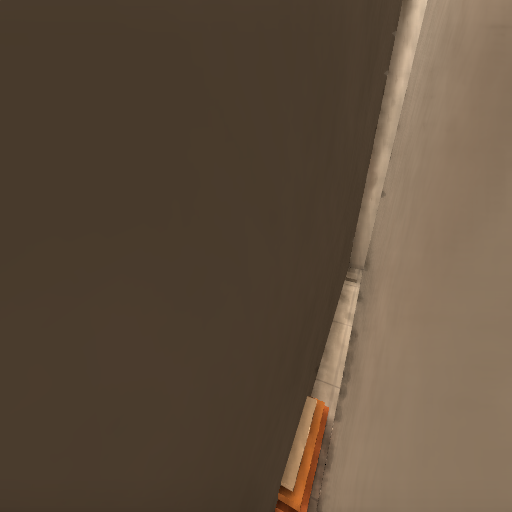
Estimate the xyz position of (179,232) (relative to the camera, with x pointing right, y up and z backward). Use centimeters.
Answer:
(-3.6, 1.1, -11.9)

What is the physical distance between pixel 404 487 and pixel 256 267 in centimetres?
15.7

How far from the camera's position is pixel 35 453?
0.08m

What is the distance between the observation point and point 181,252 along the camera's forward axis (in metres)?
0.12

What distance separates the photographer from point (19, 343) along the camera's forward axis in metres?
0.07

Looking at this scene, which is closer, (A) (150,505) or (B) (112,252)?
(B) (112,252)

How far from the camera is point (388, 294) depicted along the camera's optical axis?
308mm

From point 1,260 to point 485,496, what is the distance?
0.13 m

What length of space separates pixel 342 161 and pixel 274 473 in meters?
0.74

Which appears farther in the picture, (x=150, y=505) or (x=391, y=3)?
(x=391, y=3)

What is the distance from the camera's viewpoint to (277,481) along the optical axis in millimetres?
685

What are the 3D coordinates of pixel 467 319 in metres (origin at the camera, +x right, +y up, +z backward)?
(0.077, -0.023, -0.092)

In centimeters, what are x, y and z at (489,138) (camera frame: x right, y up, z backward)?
(10.2, 5.1, -10.9)

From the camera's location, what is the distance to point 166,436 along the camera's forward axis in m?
0.14

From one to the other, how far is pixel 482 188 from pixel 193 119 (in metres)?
0.13

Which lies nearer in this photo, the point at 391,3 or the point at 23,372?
the point at 23,372

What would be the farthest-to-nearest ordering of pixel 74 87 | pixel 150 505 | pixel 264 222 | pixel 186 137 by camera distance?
1. pixel 264 222
2. pixel 150 505
3. pixel 186 137
4. pixel 74 87

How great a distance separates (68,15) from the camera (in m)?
0.06

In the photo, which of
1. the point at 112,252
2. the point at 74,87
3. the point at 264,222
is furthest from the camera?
the point at 264,222

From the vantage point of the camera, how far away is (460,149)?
0.15 metres

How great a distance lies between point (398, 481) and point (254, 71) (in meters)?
0.24

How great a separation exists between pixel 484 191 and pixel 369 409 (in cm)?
24.2

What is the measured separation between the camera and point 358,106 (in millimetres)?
609
